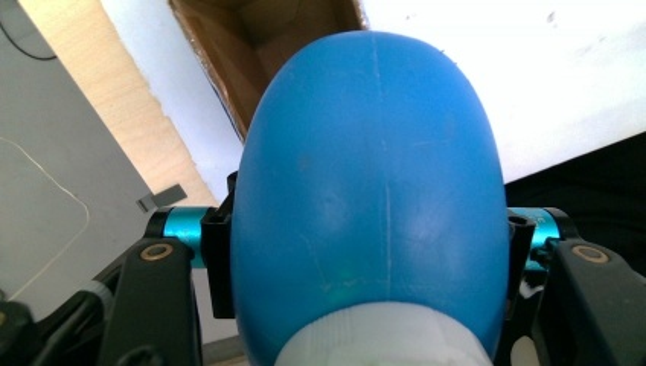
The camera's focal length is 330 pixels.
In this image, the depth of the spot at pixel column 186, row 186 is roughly 0.414 m.
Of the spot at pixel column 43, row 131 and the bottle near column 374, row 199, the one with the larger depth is the spot at pixel column 43, row 131.
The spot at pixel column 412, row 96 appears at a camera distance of 0.070 m.
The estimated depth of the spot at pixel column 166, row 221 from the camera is 0.086 m.
